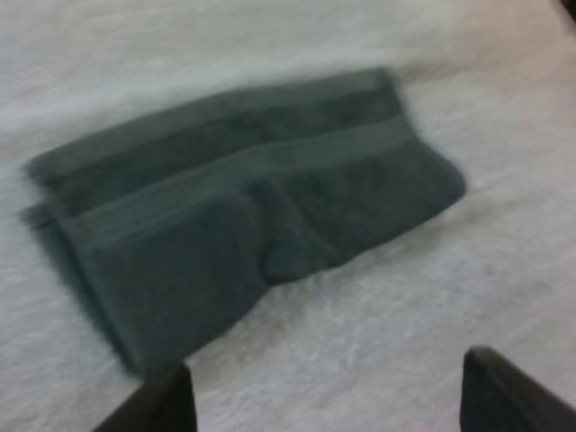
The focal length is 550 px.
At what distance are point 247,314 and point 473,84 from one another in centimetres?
33.5

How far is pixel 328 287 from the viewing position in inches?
14.61

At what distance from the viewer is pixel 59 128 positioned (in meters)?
0.339

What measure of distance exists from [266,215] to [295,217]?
0.022 m

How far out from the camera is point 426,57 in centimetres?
51.6

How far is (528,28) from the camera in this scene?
610 millimetres

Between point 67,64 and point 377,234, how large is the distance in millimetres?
240

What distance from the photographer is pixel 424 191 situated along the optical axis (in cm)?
43.9

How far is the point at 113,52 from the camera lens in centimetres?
37.7

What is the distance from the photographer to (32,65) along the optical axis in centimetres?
34.9

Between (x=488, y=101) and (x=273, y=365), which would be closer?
(x=273, y=365)

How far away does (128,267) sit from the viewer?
312 millimetres

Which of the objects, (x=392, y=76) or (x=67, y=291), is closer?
(x=67, y=291)

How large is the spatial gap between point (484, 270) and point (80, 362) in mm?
303

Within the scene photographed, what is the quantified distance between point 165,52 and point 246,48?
6.5 centimetres

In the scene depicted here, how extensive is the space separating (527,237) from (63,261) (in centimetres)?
36.8

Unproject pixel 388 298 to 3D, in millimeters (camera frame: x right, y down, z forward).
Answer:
(63, 51, 388)

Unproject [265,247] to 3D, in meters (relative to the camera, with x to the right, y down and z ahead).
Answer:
(-0.023, 0.014, 0.356)

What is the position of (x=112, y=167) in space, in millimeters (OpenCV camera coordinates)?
(-115, -35, 338)

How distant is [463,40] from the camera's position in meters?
0.550

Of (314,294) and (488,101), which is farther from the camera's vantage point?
(488,101)
